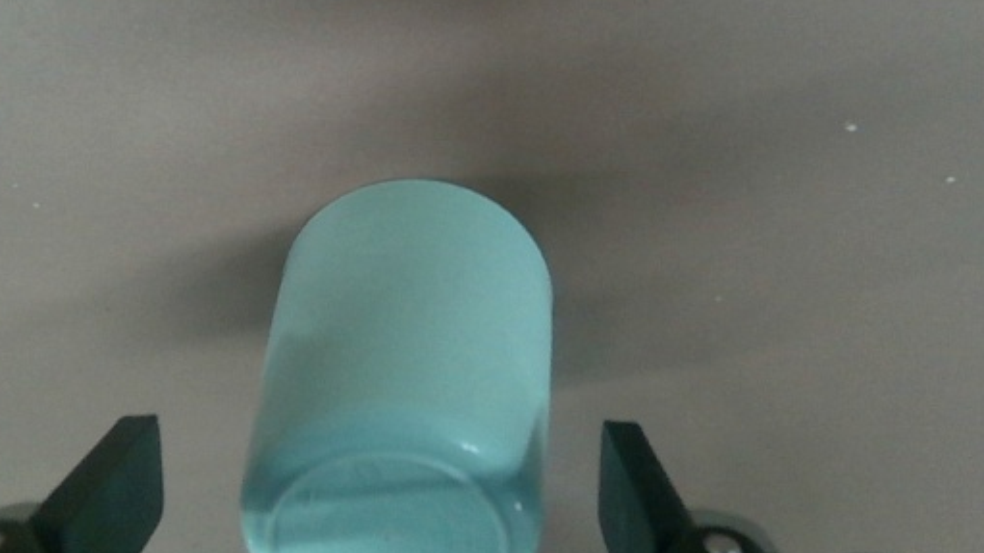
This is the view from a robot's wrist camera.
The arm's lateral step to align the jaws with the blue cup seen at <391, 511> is 0.2cm to the right.
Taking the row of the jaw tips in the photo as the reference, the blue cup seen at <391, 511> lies below it.
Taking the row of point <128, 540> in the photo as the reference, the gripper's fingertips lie above it.
